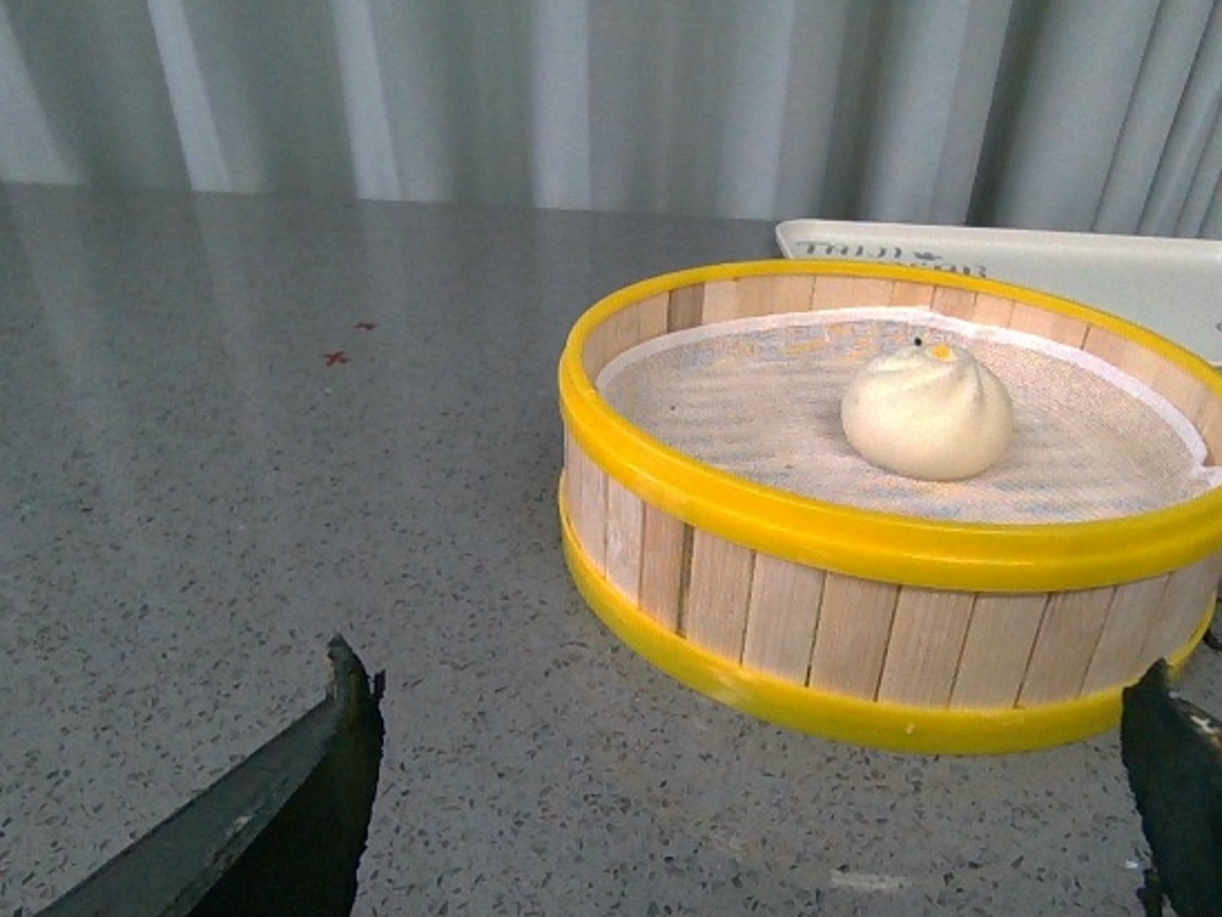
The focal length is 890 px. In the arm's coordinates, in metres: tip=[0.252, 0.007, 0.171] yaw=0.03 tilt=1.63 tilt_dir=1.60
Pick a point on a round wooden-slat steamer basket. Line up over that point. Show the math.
Round wooden-slat steamer basket: at (888, 547)
Where the gripper would land: below the image
Error right in the image ≈ 0.043 m
Error up in the image ≈ 0.097 m
Image right, in the arm's axes = (cos(yaw), sin(yaw)) = (cos(0.03), sin(0.03)) = (1.000, 0.030)
Image up, in the arm's axes = (-sin(yaw), cos(yaw)) = (-0.030, 1.000)
Move = error right × image right + error up × image up = 0.043 × (1.000, 0.030) + 0.097 × (-0.030, 1.000) = (0.040, 0.098) m
New position = tip + move = (0.252, 0.007) + (0.040, 0.098) = (0.292, 0.105) m
Distance to move = √(0.040² + 0.098²) = 0.106 m
Lined up before the move (within 0.02 m)? 0.106 ≥ 0.02, so no
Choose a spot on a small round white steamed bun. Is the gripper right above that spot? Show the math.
Small round white steamed bun: at (924, 409)
Where the gripper would land: below the image
Error right in the image ≈ 0.078 m
Error up in the image ≈ 0.197 m
Image right, in the arm's axes = (cos(yaw), sin(yaw)) = (cos(0.03), sin(0.03)) = (1.000, 0.030)
Image up, in the arm's axes = (-sin(yaw), cos(yaw)) = (-0.030, 1.000)
Move = error right × image right + error up × image up = 0.078 × (1.000, 0.030) + 0.197 × (-0.030, 1.000) = (0.072, 0.199) m
New position = tip + move = (0.252, 0.007) + (0.072, 0.199) = (0.324, 0.206) m
Distance to move = √(0.072² + 0.199²) = 0.212 m
Lined up (within 0.02 m)? 0.212 ≥ 0.02, so no
